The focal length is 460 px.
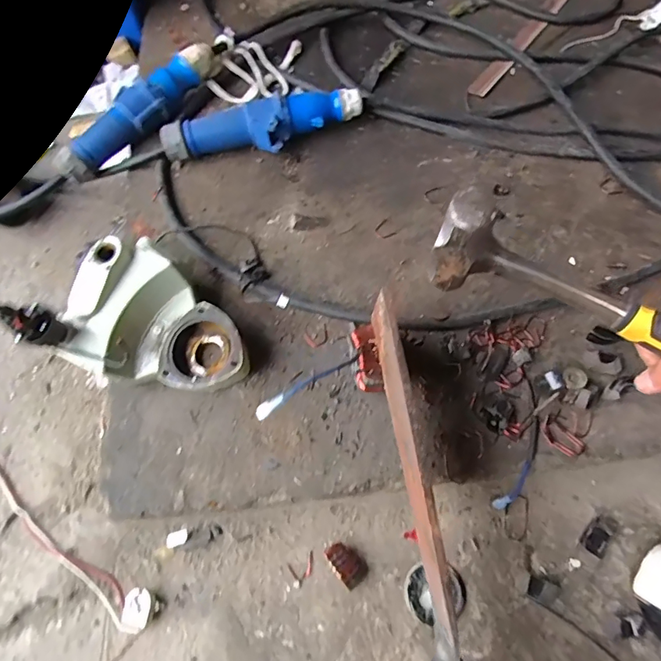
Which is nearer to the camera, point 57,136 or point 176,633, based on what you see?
point 176,633

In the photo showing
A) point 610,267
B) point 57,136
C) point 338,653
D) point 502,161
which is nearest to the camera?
point 338,653

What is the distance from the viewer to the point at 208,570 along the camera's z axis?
42.6 cm

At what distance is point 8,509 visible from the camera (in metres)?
0.455

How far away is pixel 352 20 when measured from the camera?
67.1 cm

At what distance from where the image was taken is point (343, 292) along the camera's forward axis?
487mm

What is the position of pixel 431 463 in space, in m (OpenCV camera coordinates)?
(0.091, 0.119, 0.410)

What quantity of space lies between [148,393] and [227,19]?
0.601 m

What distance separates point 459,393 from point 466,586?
0.566 ft

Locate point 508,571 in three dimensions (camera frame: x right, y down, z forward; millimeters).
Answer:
(163, 220, 417)

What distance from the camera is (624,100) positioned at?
59.0 cm

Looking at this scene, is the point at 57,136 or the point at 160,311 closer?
the point at 160,311

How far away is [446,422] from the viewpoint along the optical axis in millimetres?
419

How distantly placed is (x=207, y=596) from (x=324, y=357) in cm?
24.2

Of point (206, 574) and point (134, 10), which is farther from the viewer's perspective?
point (134, 10)

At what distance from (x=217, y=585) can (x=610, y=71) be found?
2.544 feet

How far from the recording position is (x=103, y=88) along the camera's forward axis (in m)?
0.714

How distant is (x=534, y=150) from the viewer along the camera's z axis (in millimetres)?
557

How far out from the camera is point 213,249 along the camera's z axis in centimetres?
52.4

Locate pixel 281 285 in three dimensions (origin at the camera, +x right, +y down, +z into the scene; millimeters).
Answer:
(-53, -49, 492)

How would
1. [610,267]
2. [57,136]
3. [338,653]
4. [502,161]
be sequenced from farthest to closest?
[57,136] → [502,161] → [610,267] → [338,653]

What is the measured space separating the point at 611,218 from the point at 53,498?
664 mm

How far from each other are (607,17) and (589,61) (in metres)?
0.112
